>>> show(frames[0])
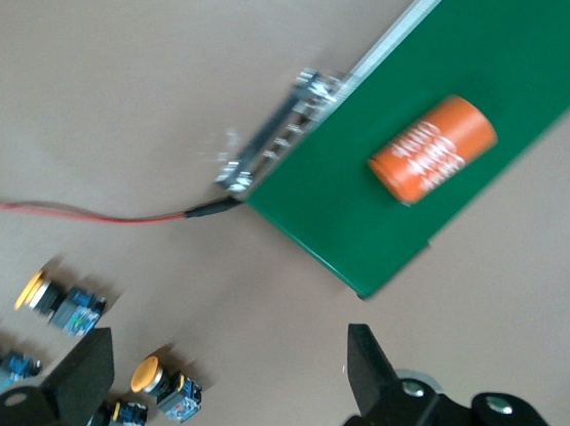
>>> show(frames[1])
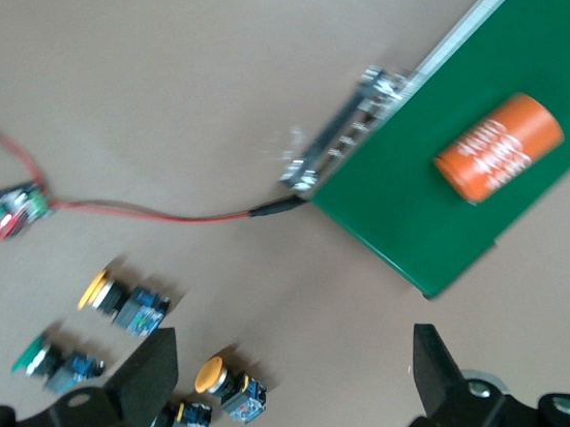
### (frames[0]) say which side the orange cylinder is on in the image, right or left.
Right.

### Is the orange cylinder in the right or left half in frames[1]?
Right.

